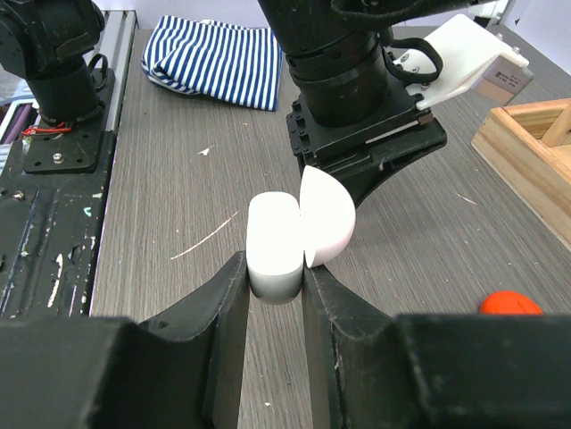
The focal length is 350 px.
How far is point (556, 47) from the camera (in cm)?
62.5
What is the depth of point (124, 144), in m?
0.398
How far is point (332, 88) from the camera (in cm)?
20.8
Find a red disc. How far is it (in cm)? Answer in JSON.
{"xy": [506, 301], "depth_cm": 28.0}
